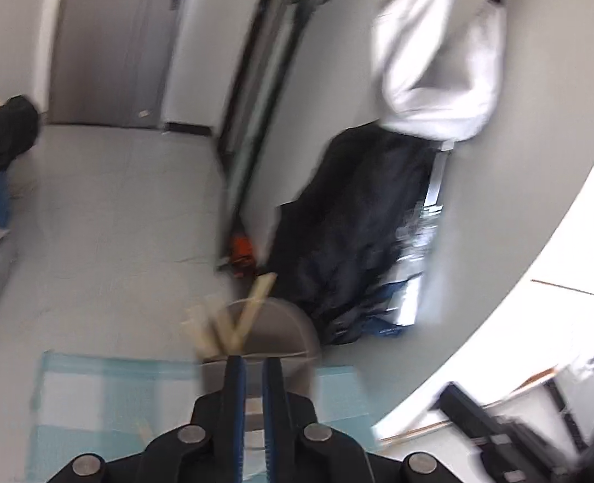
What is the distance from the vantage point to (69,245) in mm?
1030

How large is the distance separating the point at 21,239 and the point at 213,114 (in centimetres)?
164.9

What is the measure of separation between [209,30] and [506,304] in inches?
88.36

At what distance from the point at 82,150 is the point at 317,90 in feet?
4.859

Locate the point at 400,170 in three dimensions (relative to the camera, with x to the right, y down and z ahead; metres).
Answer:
(0.156, -0.109, 0.485)

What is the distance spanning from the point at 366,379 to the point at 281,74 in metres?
0.763

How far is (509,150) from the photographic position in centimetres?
40.1

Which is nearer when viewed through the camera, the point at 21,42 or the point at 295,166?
the point at 295,166

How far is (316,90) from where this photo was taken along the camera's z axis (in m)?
0.914

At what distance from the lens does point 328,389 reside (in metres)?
0.453

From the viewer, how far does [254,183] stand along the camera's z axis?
1.301 m

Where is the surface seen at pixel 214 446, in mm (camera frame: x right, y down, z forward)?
(-19, 49, 69)

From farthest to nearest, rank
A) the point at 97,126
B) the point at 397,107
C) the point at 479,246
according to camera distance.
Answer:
the point at 97,126, the point at 479,246, the point at 397,107

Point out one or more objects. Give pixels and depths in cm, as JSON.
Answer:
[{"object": "grey holder", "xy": [287, 334], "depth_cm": 31.1}, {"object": "pale blue-and-white checked mat", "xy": [87, 405], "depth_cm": 29.8}]

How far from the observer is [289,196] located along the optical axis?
1.038m

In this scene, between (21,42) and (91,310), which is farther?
(21,42)

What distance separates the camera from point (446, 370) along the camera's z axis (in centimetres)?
49.3

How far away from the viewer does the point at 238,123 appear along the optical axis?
1.979 metres
